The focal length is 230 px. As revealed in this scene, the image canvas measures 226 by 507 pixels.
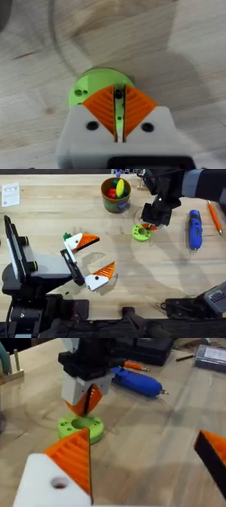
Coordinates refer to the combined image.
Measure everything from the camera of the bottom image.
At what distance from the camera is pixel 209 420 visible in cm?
55.3

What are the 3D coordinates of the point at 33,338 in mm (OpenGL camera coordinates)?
(-1040, 1091, -2957)

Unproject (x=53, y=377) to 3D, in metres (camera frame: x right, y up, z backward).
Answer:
(-0.167, 0.127, -0.641)

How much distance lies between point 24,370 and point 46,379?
0.066 meters

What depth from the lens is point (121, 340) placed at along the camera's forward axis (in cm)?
79.4

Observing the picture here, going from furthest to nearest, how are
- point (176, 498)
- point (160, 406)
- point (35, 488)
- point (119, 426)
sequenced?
point (160, 406) > point (119, 426) > point (176, 498) > point (35, 488)

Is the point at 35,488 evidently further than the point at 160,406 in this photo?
No

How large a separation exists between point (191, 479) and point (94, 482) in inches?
6.31

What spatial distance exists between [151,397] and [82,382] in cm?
27.5

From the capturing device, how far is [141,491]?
0.358m

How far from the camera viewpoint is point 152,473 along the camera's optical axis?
0.393m

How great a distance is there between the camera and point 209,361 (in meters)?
0.794

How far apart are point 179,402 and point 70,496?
52.7 centimetres

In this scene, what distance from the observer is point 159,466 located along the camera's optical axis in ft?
1.337

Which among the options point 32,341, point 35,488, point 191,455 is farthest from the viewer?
point 32,341

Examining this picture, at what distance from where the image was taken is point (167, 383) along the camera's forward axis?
69.1 centimetres

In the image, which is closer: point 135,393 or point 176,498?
point 176,498

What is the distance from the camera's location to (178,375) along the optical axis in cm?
74.4

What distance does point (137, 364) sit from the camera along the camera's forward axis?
0.746m

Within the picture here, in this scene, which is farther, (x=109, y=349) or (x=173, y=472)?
(x=173, y=472)

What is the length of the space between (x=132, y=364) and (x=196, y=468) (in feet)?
1.406

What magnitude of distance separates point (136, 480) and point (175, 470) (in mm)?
76

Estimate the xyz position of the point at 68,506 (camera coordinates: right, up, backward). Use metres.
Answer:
(-0.021, -0.040, -0.108)
